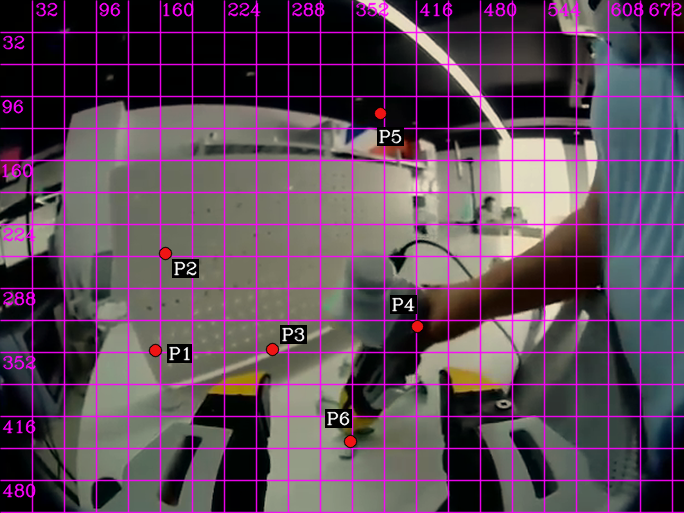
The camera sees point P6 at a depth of 22.0 centimeters.
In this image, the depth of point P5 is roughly 332.2 centimeters.
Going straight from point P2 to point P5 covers 391.0 centimeters.
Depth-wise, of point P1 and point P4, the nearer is point P4.
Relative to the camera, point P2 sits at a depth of 29.0 centimeters.
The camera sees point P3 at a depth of 42.8 centimeters.
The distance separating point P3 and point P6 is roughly 25.5 centimeters.
